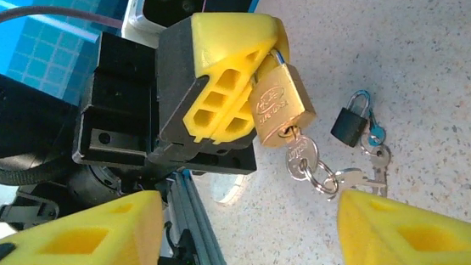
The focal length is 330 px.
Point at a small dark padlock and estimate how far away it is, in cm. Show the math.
Position in the image: (350, 125)
Edge pixels: (341, 141), (367, 92)
Span in the image = √((367 - 341)² + (141 - 92)²) = 55 px
Real span ≈ 5.1 cm
Depth = focal length × real span / span in the image = 330 × 5.1 / 55 = 30.6 cm
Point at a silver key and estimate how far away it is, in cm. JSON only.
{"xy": [303, 148], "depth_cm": 11.6}
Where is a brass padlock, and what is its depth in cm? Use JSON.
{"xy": [280, 102], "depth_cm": 12.5}
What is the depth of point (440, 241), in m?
0.068
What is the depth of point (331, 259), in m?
0.274
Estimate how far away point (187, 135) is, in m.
0.155
